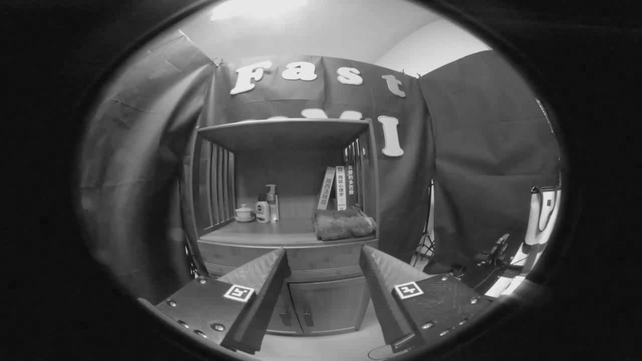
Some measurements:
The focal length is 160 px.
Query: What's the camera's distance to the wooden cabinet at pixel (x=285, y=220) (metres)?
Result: 0.692 m
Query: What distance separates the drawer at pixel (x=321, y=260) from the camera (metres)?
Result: 0.402 m
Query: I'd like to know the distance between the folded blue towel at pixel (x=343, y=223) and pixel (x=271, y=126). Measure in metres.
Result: 0.395 m
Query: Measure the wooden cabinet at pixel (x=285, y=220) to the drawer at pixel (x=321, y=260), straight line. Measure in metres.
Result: 0.337 m
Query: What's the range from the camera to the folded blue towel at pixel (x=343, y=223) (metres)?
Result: 0.427 m
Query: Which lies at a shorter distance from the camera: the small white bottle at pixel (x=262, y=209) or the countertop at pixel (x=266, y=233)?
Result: the countertop
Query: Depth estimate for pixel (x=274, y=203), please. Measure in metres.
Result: 0.685 m
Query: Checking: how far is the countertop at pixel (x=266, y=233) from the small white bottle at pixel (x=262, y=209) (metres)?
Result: 0.177 m
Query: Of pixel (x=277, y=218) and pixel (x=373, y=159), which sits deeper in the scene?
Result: pixel (x=277, y=218)
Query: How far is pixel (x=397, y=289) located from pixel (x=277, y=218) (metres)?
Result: 0.680 m
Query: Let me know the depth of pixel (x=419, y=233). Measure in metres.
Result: 1.062 m
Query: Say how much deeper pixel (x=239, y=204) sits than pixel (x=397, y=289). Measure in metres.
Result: 0.657 m
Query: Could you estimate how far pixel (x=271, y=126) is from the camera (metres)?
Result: 0.457 m
